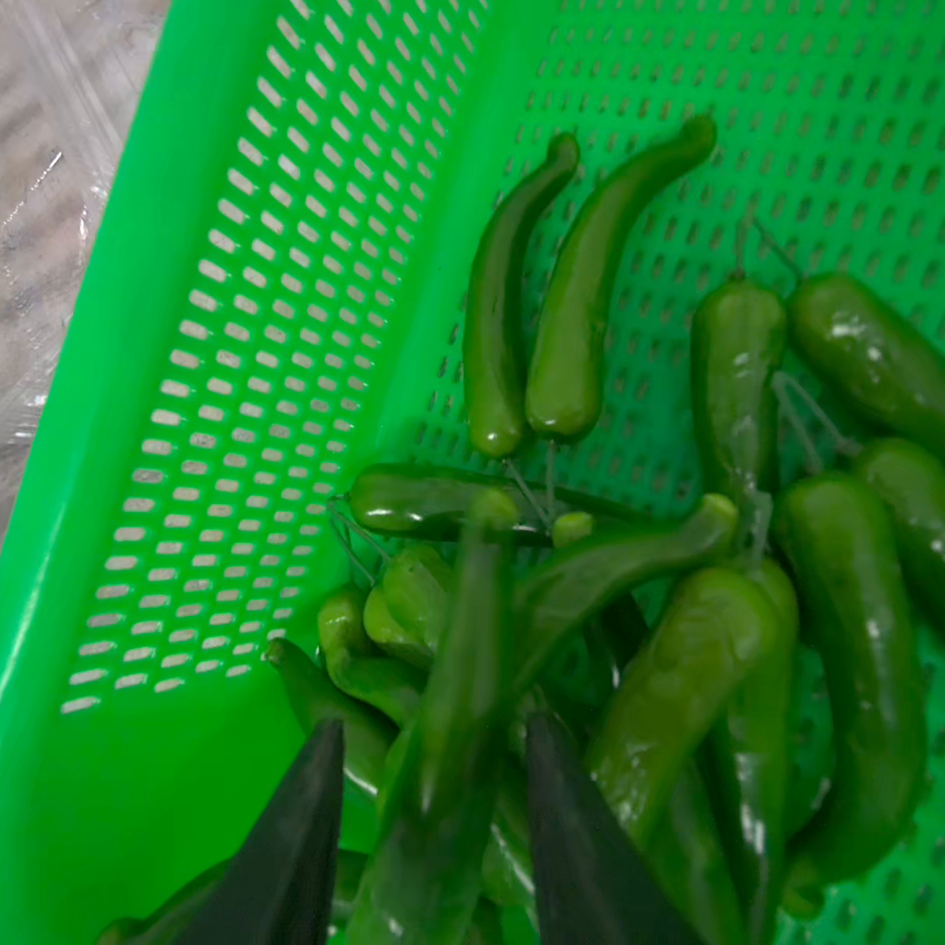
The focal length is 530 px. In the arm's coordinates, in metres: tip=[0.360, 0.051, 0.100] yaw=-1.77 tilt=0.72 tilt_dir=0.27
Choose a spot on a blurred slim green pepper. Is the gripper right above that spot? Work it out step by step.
Blurred slim green pepper: pixel (465, 621)
Spot straight below the gripper: (436, 754)
Offset right in the image ≈ 0.004 m
Offset up in the image ≈ 0.021 m
Image right, in the arm's axes = (cos(yaw), sin(yaw)) = (cos(-1.77), sin(-1.77)) = (-0.198, -0.980)
Image up, in the arm's axes = (-sin(yaw), cos(yaw)) = (0.980, -0.198)
Move = offset right * image right + offset up * image up = 0.004 * (-0.198, -0.980) + 0.021 * (0.980, -0.198) = (0.020, -0.008) m
Target = tip + move = (0.360, 0.051) + (0.020, -0.008) = (0.380, 0.043) m
Distance to move = sqrt(0.020^2 + (-0.008)^2) = 0.022 m
Lined up (within 0.02 m)? 0.022 >= 0.02, so no
